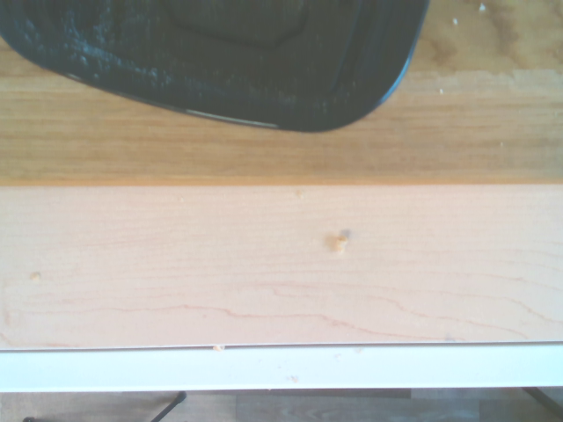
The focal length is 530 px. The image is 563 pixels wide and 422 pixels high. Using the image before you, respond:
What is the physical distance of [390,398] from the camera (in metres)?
0.684

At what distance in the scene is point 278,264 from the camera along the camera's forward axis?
223 millimetres

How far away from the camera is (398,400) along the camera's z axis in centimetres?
68.3

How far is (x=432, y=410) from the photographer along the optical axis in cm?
68.1

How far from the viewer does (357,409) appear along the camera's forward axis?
2.245 ft

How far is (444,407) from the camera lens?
68.1cm
